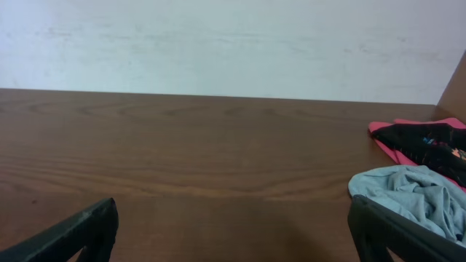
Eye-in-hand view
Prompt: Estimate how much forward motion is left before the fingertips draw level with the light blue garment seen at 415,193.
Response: Estimated 15.7 cm.

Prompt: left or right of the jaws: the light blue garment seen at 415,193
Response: Right, as far as I can tell.

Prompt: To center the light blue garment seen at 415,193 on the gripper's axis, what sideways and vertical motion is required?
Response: Move 22.4 cm right and 11.7 cm down.

